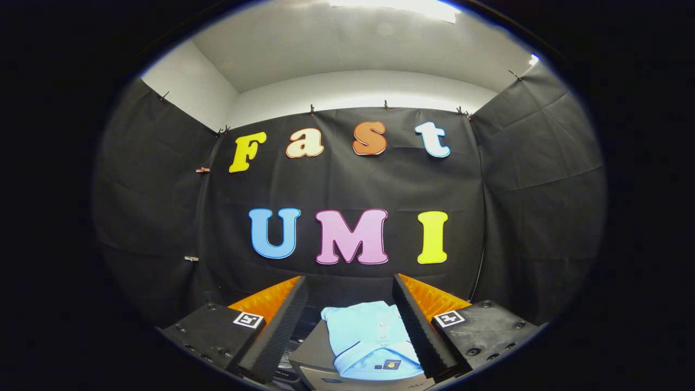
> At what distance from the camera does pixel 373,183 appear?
About 889 mm from the camera.
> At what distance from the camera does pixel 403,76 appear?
About 1267 mm from the camera.
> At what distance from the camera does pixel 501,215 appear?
About 654 mm from the camera.
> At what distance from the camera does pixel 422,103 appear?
About 1106 mm from the camera.
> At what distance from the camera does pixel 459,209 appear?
About 804 mm from the camera.
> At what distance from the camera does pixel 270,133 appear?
About 1047 mm from the camera.
